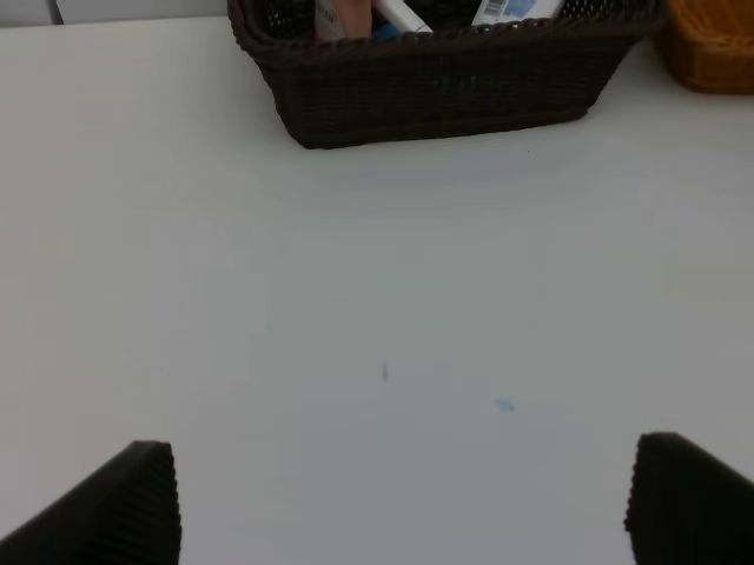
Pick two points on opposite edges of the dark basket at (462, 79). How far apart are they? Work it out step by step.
Physical span ~ 23.3 cm
Edge pixels: (263, 74), (612, 74)
Span in pixels = 612 - 263 = 349 px
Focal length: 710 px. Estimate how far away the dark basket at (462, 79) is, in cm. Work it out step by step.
Distance = focal length * physical span / span in pixels = 710 * 23.3 / 349 = 47.4 cm
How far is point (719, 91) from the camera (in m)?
0.56
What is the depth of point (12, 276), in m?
0.42
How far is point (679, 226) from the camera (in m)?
0.47
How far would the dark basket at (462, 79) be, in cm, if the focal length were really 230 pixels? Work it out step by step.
Distance = focal length * physical span / span in pixels = 230 * 23.3 / 349 = 15.4 cm
